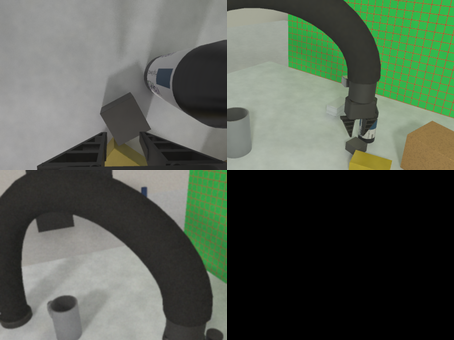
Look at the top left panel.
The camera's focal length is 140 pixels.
Report the depth value at the block at pixel x=124, y=119. Answer in cm. Round it. Answer in JSON. -> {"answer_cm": 14}
hand lined up w/ the block at pixel x=124, y=119 to within 2 centimetres? Answer in JSON. -> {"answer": true}
